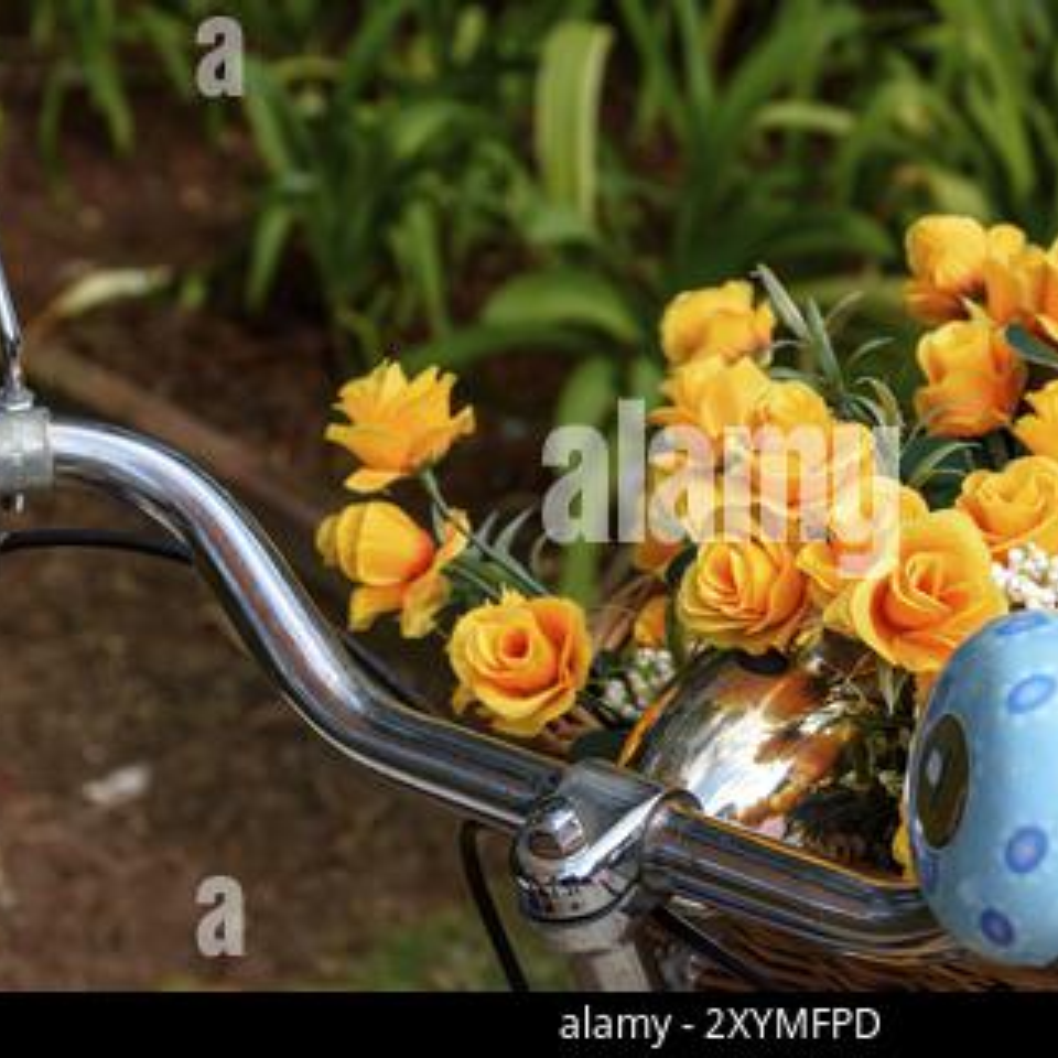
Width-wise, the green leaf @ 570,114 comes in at 37 mm.
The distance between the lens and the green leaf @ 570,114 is 2341 mm.
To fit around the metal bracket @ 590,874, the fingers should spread 28 mm.
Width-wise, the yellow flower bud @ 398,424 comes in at 33 mm.
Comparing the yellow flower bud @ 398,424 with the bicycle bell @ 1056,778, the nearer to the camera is the bicycle bell.
